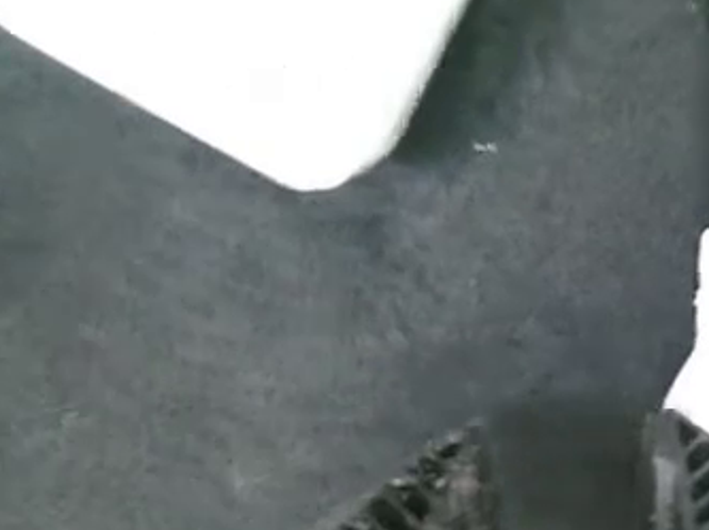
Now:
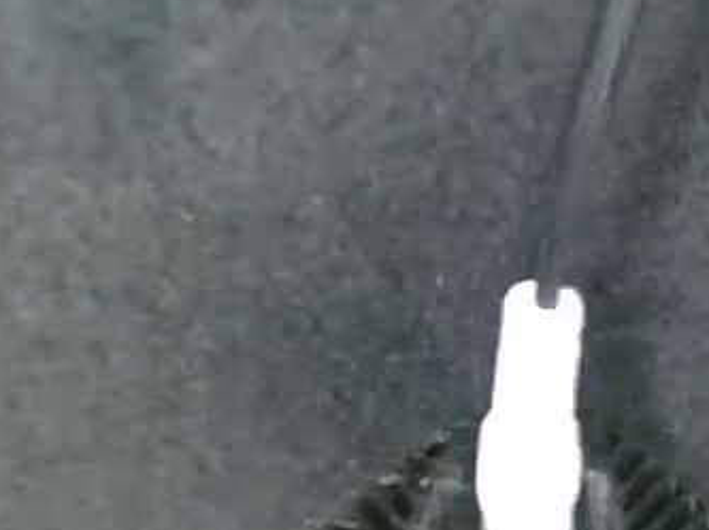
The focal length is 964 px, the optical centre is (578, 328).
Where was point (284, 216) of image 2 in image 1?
[505, 339]
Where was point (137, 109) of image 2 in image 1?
[377, 274]
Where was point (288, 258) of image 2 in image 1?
[507, 373]
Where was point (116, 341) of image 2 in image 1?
[370, 464]
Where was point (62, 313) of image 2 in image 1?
[325, 448]
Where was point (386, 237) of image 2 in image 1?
[587, 342]
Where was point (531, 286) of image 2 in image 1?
moved
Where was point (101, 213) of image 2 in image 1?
[352, 362]
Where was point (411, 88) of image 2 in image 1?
[599, 219]
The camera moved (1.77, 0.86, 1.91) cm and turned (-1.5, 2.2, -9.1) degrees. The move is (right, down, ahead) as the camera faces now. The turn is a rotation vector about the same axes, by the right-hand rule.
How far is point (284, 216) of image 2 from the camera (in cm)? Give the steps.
Match in image 1: (505, 339)
Lens distortion: small
Corrected for the turn = (505, 339) rotated by (1.5, -2.2, 9.1) degrees = (469, 299)
Parallax in x = 469 - 284 = 185 px
Pixels from centre = 469 - 578 = -109 px
Depth = (focal length · move right - pixels from centre · move ahead) / parallax = (964 · 1.77 - (-109) · 1.91) / 185 = (1706.28 - (-208.19)) / 185 = 1914.47 / 185 = 10.3 cm
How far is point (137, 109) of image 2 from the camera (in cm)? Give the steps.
Match in image 1: (377, 274)
Lens distortion: small
Corrected for the turn = (377, 274) rotated by (1.5, -2.2, 9.1) degrees = (351, 214)
Parallax in x = 351 - 137 = 214 px
Pixels from centre = 351 - 578 = -227 px
Depth = (focal length · move right - pixels from centre · move ahead) / parallax = (964 · 1.77 - (-227) · 1.91) / 214 = (1706.28 - (-433.57)) / 214 = 2139.85 / 214 = 10.0 cm
